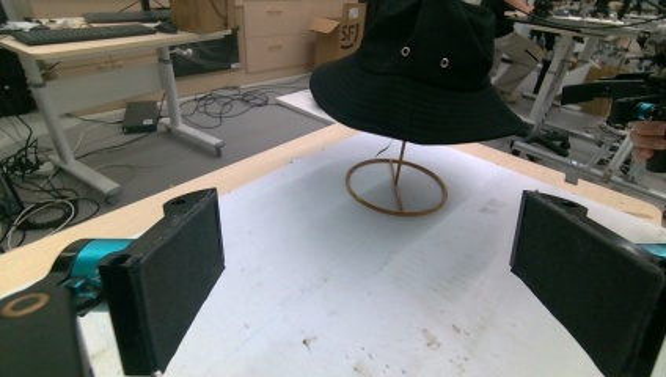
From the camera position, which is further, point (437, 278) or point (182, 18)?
point (182, 18)

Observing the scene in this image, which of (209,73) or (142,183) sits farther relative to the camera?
(209,73)

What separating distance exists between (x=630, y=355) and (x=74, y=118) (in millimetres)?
2722

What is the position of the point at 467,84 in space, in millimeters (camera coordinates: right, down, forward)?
(144, -112, 365)

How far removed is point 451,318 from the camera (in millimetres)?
340

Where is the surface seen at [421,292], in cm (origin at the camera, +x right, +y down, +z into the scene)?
(9.5, 11.2, 36.5)

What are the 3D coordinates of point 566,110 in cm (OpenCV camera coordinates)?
(199.0, -66.3, 288.9)

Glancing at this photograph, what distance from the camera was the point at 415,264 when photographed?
40.0 cm

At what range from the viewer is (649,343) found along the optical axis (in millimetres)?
61

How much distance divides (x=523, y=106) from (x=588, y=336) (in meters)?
3.354

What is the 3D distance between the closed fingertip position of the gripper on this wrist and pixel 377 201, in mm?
390

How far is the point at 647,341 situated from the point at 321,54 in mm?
3260

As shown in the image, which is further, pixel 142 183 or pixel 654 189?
pixel 654 189

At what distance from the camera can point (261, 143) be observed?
2012 millimetres

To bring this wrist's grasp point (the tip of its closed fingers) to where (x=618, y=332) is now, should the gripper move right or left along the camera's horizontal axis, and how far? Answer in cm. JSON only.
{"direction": "right", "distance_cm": 4.5}

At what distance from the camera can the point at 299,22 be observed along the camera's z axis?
3008mm

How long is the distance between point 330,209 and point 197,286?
0.397 m

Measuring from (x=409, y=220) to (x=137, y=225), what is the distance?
352 mm

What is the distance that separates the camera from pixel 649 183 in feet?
6.254

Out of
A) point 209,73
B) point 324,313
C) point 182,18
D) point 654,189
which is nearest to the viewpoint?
point 324,313

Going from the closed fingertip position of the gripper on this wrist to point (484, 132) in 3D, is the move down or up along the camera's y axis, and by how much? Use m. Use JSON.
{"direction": "up", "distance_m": 0.065}

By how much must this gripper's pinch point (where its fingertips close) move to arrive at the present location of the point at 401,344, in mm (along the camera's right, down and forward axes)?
(53, 137, 199)

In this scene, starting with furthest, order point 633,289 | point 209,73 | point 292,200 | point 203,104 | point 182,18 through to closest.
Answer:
point 209,73, point 203,104, point 182,18, point 292,200, point 633,289

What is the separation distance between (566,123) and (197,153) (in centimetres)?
266.4

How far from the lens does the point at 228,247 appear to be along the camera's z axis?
0.403m

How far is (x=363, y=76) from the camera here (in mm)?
384

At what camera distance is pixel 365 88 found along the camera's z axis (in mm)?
373
